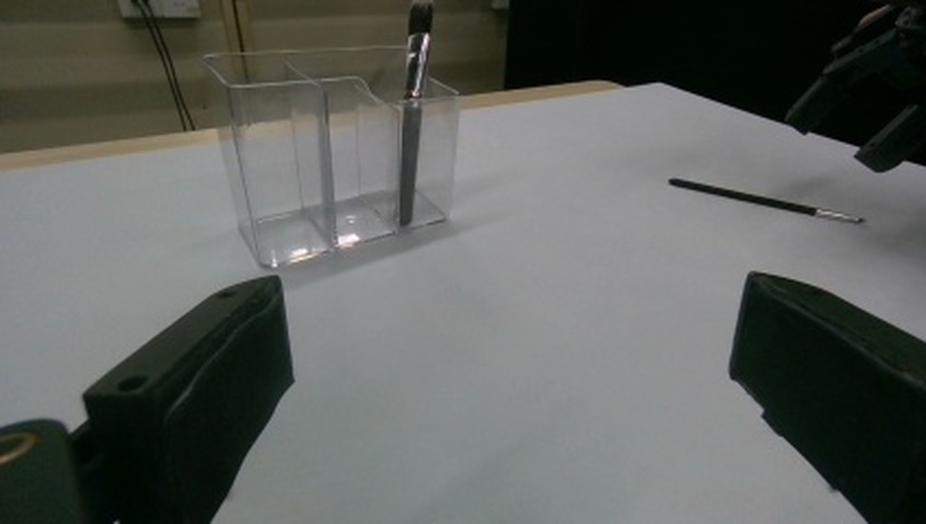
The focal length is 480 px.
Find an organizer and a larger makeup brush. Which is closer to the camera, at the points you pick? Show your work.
Organizer: pixel (313, 108), depth ≈ 23.0 cm
Larger makeup brush: pixel (416, 53), depth ≈ 29.2 cm
Depths: 23.0 < 29.2
Closer to the camera: organizer
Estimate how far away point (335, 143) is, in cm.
24.6
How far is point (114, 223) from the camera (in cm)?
28.9
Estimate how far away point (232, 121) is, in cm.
21.6
